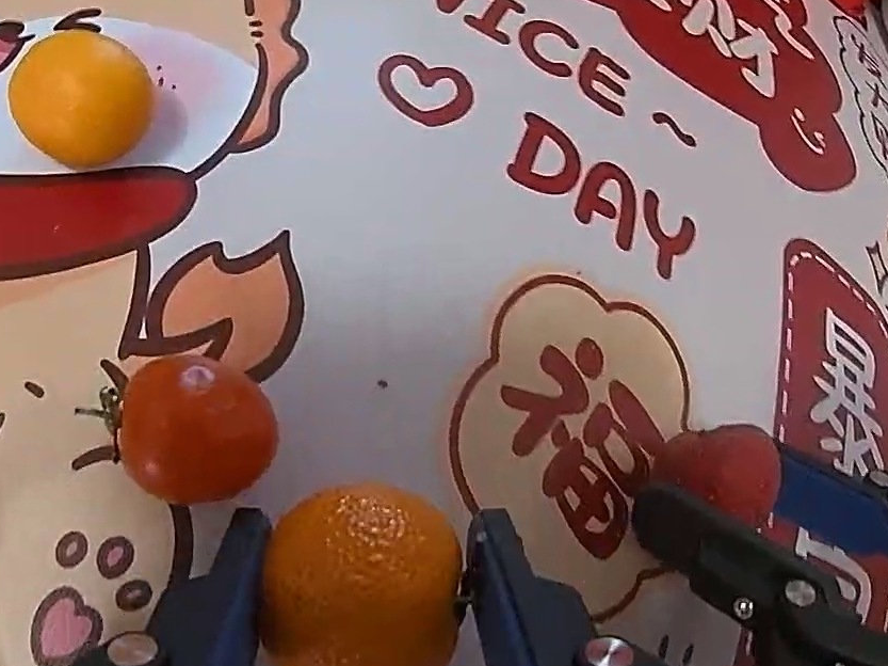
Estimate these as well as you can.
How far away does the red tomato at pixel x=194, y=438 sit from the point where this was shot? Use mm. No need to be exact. 113 millimeters
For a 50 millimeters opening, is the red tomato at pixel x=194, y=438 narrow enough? Yep
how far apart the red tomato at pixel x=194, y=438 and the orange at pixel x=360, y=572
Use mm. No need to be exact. 39 millimeters
